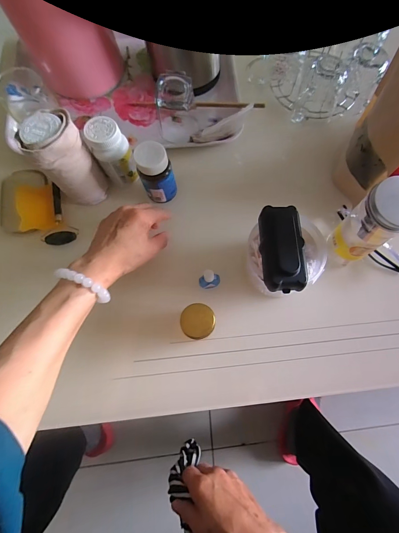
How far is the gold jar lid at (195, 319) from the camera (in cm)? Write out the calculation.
Edges: (197, 303), (197, 340)
Physical size ~ 4.5 cm
Size in pixels = 340 - 303 = 37 px
Focal length ~ 270 px
Distance from the camera = focal length * physical size / size in pixels = 270 * 4.5 / 37 = 32.8 cm
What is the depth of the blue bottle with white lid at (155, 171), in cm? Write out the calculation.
Edges: (145, 141), (166, 202)
Physical size ~ 9.5 cm
Size in pixels = sqrt((166 - 145)**2 + (202 - 141)**2) = 65 px
Distance from the camera = focal length * physical size / size in pixels = 270 * 9.5 / 65 = 39.5 cm
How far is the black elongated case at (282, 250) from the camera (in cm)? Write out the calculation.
Edges: (277, 206), (286, 293)
Physical size ~ 10.5 cm
Size in pixels = sqrt((286 - 277)**2 + (293 - 206)**2) = 87 px
Distance from the camera = focal length * physical size / size in pixels = 270 * 10.5 / 87 = 32.6 cm
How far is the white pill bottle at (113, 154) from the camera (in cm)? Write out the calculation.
Edges: (90, 118), (133, 182)
Physical size ~ 11.2 cm
Size in pixels = sqrt((133 - 90)**2 + (182 - 118)**2) = 77 px
Distance from the camera = focal length * physical size / size in pixels = 270 * 11.2 / 77 = 39.3 cm
